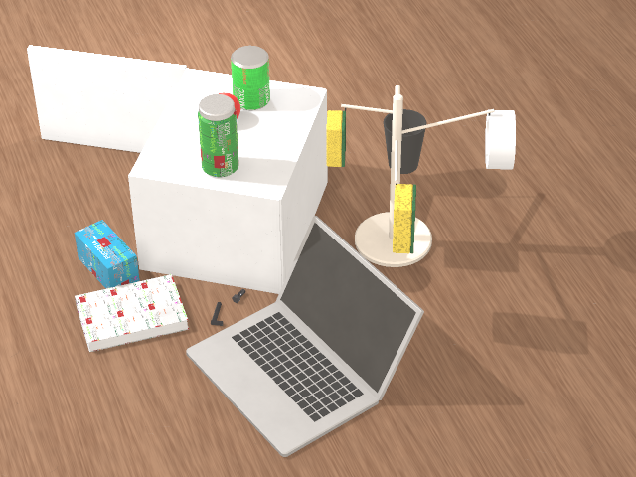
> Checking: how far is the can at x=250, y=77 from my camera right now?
2.99 m
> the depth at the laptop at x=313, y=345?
2.90 m
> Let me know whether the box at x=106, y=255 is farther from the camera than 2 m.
yes
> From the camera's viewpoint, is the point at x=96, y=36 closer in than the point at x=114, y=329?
no
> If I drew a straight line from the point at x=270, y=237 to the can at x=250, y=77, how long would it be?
0.32 m
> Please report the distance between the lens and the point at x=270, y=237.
2.92 m
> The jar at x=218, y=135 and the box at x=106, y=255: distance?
0.36 m
